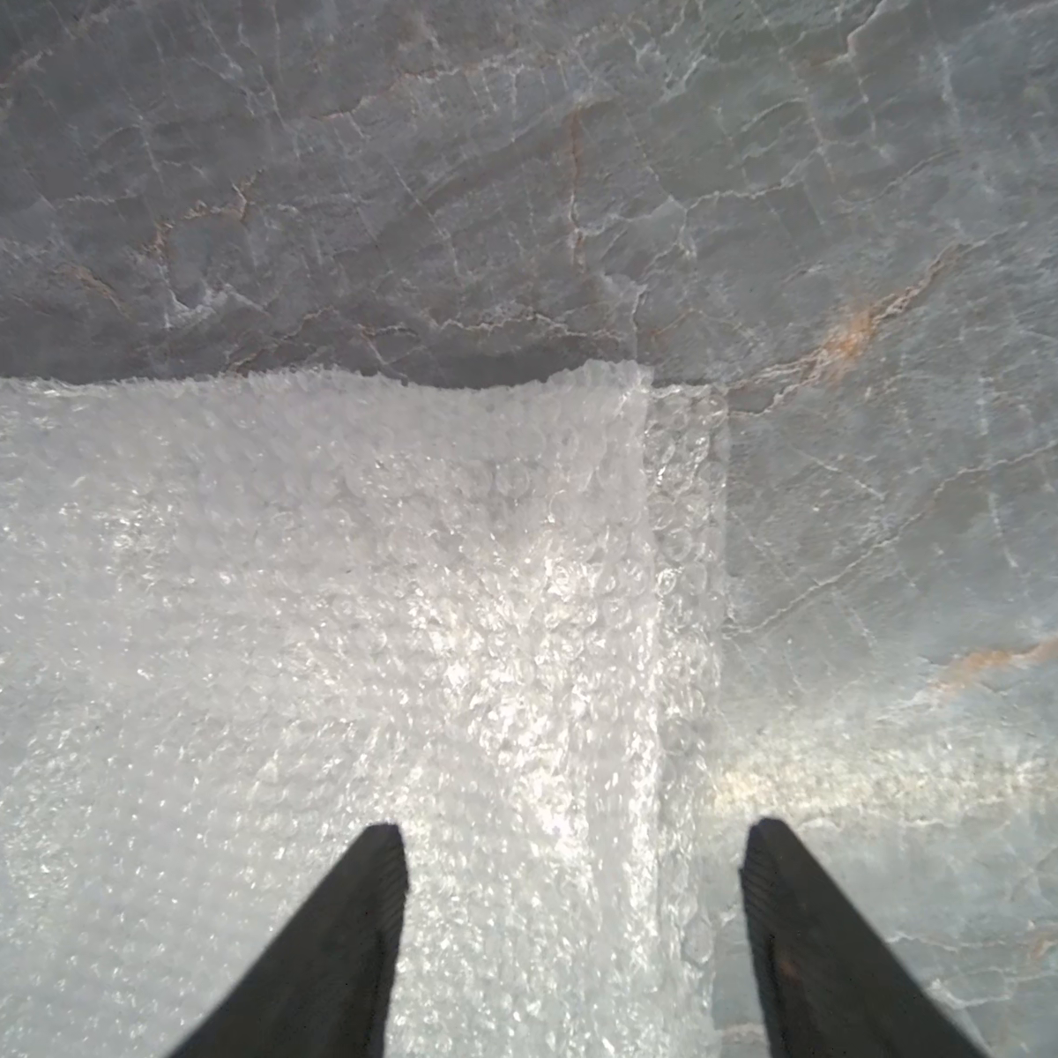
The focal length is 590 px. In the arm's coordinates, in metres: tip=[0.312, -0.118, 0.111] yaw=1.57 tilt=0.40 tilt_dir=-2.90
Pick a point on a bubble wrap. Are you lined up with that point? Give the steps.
Bubble wrap: at (115, 637)
Where the gripper would land: (590, 660)
Error right in the picture: about -0.153 m
Error up in the picture: about 0.008 m
Picture right, in the arm's axes = (cos(yaw), sin(yaw)) = (cos(1.57), sin(1.57)) = (0.001, 1.000)
Picture up, in the arm's axes = (-sin(yaw), cos(yaw)) = (-1.000, 0.001)
Move = error right * picture right + error up * picture up = -0.153 * (0.001, 1.000) + 0.008 * (-1.000, 0.001) = (-0.008, -0.153) m
Target = tip + move = (0.312, -0.118) + (-0.008, -0.153) = (0.304, -0.271) m
Distance to move = sqrt((-0.008)^2 + (-0.153)^2) = 0.153 m
Lined up (within 0.02 m)? 0.153 >= 0.02, so no
